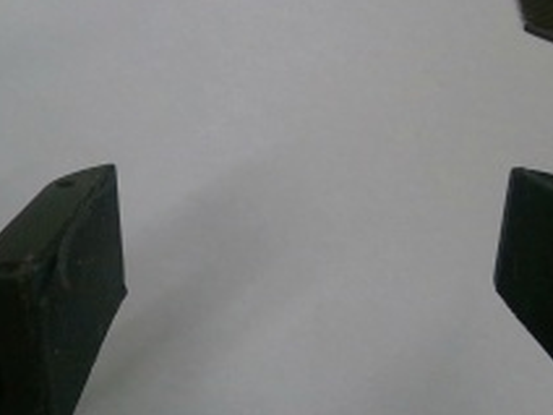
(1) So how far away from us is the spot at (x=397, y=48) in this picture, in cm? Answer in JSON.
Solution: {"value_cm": 23.5}
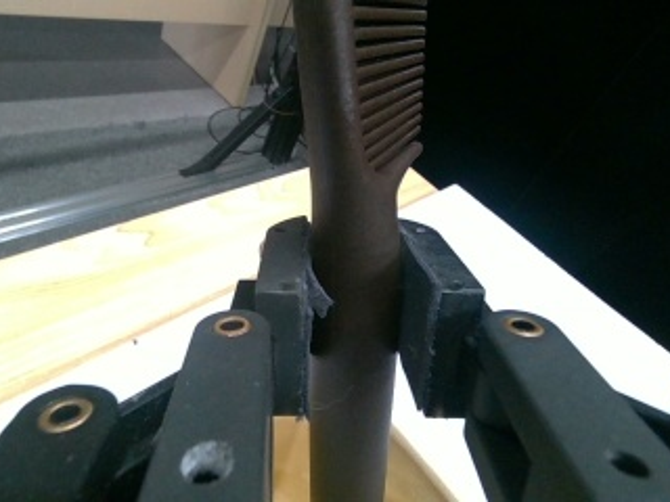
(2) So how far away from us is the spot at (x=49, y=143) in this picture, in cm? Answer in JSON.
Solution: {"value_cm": 130.6}
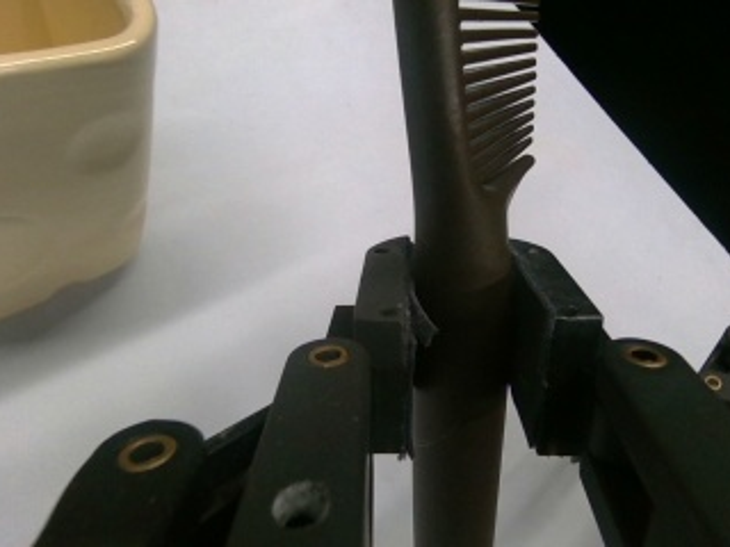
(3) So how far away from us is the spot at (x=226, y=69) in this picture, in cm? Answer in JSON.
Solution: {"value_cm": 27.3}
